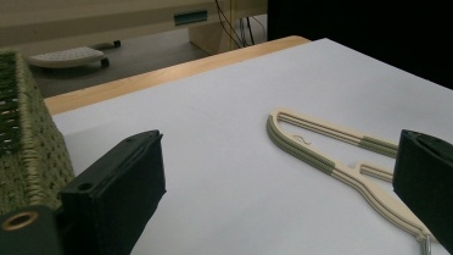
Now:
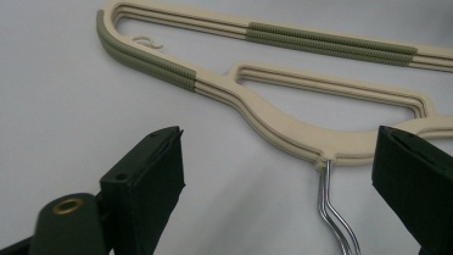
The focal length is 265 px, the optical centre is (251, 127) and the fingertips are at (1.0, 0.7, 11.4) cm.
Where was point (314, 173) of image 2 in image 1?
[416, 243]
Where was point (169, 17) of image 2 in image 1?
[312, 125]
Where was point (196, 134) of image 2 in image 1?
[333, 206]
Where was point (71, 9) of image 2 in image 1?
[247, 110]
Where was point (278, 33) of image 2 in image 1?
[382, 145]
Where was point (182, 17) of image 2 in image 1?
[319, 126]
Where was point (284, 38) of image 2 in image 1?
[386, 149]
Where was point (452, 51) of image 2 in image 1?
out of view
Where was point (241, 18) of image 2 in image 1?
[357, 132]
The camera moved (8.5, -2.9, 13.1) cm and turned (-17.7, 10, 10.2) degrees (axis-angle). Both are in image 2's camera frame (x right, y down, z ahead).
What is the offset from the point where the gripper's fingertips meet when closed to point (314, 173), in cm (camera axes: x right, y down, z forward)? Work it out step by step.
Match in image 1: (416, 243)
Lens distortion: small
With the camera's turn undone = (416, 243) rotated by (17.7, -10, -10.2) degrees = (358, 127)
Disparity in y = 127 − 173 = -46 px
Pixels from centre = 127 − 127 = 0 px
Depth = (focal length × move down − pixels from centre × move ahead) ÷ disparity = (265 × (-2.9) − 0 × 13.1) ÷ (-46) = (-768.5 − 0) ÷ (-46) = -768.5 ÷ (-46) = 16.7 cm
Right of the camera = (x − centre x) × depth ÷ focal length = (314 − 251) × 16.7 ÷ 265 = 4.0 cm
Down from the camera = (y − centre y) × depth ÷ focal length = (173 − 127) × 16.7 ÷ 265 = 2.9 cm
From the fingertips = (right, down, depth) − fingertips = (4.0, 2.9, 16.7) − (1.0, 0.7, 11.4) = (3.0, 2.2, 5.3) cm
Is that point where the fingertips would close? no
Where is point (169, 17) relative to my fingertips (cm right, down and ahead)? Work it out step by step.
Match in image 1: (312, 125)
Lens distortion: small
With the camera's turn undone = (312, 125) rotated by (17.7, -10, -10.2) degrees = (258, 34)
Disparity in x = 258 − 169 = 89 px
Pixels from centre = 258 − 251 = 7 px
Depth = (focal length × move right − pixels from centre × move ahead) ÷ disparity = (265 × 8.5 − 7 × 13.1) ÷ 89 = (2252.5 − 91.7) ÷ 89 = 2160.8 ÷ 89 = 24.3 cm
Right of the camera = (x − centre x) × depth ÷ focal length = (169 − 251) × 24.3 ÷ 265 = -7.5 cm
Down from the camera = (y − centre y) × depth ÷ focal length = (17 − 127) × 24.3 ÷ 265 = -10.1 cm
From the fingertips = (right, down, depth) − fingertips = (-7.5, -10.1, 24.3) − (1.0, 0.7, 11.4) = (-8.5, -10.8, 12.9) cm
Is that point where the fingertips would close? no
